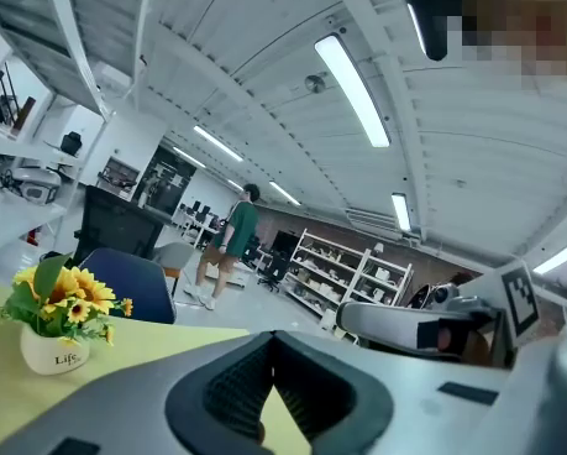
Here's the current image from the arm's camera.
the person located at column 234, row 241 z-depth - 6.9 ft
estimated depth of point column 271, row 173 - 15.9 ft
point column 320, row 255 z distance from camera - 15.6 ft
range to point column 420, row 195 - 8.1 ft
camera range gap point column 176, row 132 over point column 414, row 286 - 2.1 ft
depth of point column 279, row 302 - 13.1 ft
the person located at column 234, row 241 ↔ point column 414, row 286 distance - 12.2 ft
